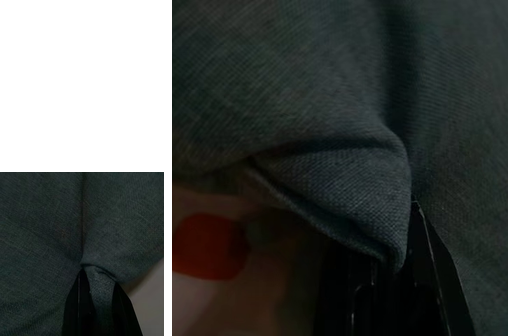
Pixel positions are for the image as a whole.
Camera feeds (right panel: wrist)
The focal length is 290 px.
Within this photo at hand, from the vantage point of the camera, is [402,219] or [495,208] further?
[495,208]

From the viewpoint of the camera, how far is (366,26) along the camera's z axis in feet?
0.278

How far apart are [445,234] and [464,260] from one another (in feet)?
0.035

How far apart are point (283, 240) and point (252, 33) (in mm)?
64

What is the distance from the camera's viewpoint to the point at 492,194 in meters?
0.102

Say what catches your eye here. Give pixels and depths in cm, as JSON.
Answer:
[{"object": "pink pillow", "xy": [204, 245], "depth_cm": 9.4}]

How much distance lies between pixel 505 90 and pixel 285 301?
11.4 cm

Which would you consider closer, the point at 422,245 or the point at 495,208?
the point at 422,245

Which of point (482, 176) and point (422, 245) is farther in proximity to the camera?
point (482, 176)

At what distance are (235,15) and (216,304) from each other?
0.086 metres

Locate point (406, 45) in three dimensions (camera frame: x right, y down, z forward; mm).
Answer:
(21, -38, 87)

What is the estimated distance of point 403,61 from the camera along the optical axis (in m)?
0.087

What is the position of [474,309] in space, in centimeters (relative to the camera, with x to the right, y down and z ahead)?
(4.5, 4.7, 9.2)

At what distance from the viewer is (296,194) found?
0.067 m

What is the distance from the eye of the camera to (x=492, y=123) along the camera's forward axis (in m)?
0.102

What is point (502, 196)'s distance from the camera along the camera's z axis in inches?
4.06

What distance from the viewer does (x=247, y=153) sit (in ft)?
0.210

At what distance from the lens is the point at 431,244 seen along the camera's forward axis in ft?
0.244
